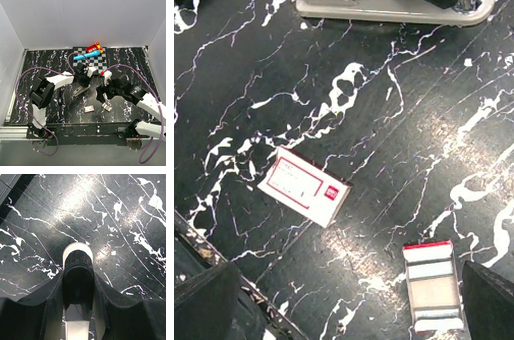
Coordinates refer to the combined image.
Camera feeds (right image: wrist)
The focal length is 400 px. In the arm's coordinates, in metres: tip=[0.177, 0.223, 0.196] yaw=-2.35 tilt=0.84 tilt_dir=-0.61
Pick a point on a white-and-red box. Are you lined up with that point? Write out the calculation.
White-and-red box: at (304, 185)
Where the gripper would land if lowered vertically: (391, 234)
Gap right in the picture ≈ -0.069 m
Gap up in the picture ≈ 0.040 m
Picture right, in the arm's axes = (cos(yaw), sin(yaw)) = (cos(-2.35), sin(-2.35)) = (-0.703, -0.711)
Picture up, in the arm's axes = (-sin(yaw), cos(yaw)) = (0.711, -0.703)
Move = gap right * picture right + gap up * picture up = -0.069 * (-0.703, -0.711) + 0.040 * (0.711, -0.703) = (0.077, 0.021) m
New position = tip + move = (0.177, 0.223) + (0.077, 0.021) = (0.254, 0.244) m
Length of the move = sqrt(0.077^2 + 0.021^2) = 0.080 m
Lined up (within 0.02 m)? 0.080 >= 0.02, so no
